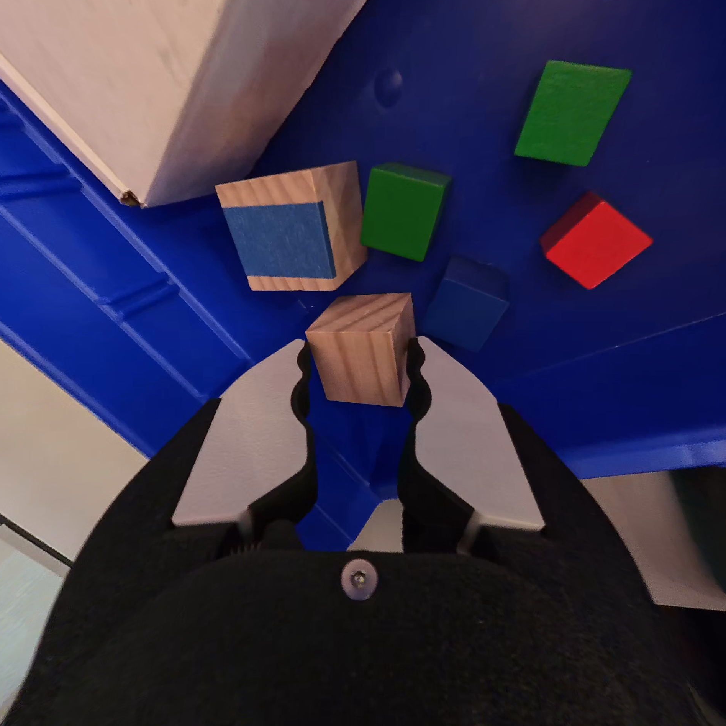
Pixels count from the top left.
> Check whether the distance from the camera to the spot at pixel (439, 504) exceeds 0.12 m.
No.
